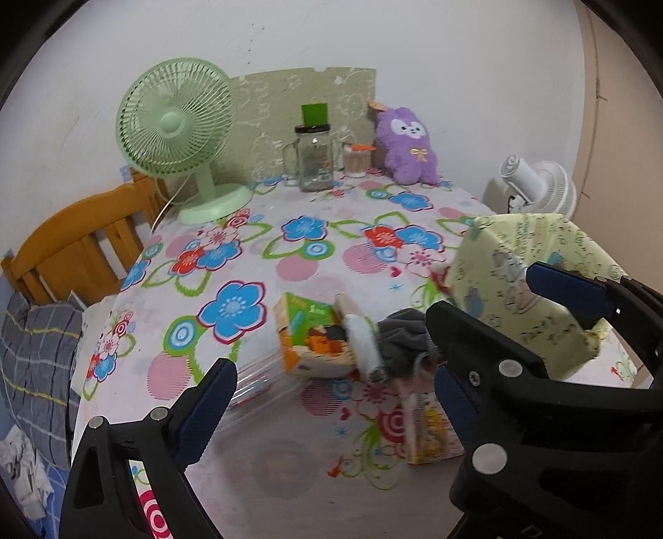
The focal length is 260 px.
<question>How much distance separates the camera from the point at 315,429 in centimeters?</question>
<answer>The depth is 17.2 cm.</answer>
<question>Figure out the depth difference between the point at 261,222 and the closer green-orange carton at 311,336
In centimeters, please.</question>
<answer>The point at 261,222 sits 21.4 cm further back.</answer>
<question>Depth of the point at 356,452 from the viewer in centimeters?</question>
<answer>The depth is 15.7 cm.</answer>
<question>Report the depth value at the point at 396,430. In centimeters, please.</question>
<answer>Approximately 16.8 cm.</answer>
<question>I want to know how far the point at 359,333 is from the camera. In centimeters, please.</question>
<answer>20.8 cm.</answer>
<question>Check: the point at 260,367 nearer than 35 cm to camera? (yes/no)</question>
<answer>yes</answer>
